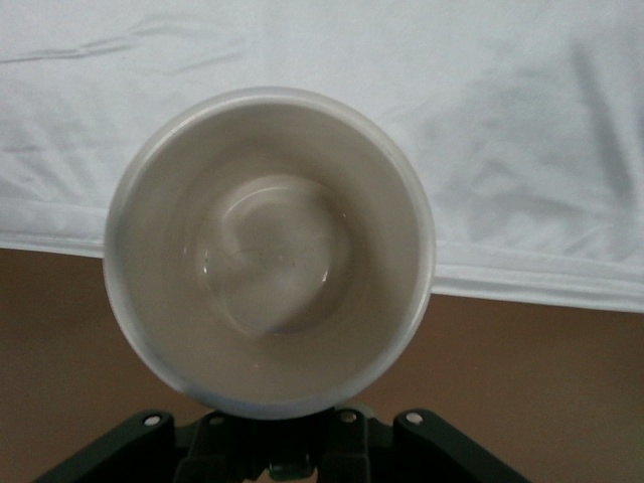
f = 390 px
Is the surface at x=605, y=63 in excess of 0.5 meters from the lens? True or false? false
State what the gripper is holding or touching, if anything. The gripper's jaws appear to be at the edge of a white cup, though it isn't clear whether they are gripping it.
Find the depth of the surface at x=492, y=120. It's roughly 0.272 meters from the lens.
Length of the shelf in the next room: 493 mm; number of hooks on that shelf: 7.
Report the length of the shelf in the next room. The shelf in the next room is 493 mm long.
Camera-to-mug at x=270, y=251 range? Looks like 0.161 meters.
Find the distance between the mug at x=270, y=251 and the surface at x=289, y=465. Straight line: 0.081 meters.
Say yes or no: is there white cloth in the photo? Yes, there is white cloth across the upper part of the photo.
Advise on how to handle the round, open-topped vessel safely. Grip it firmly but gently by its wall or rim, since it may be breakable.
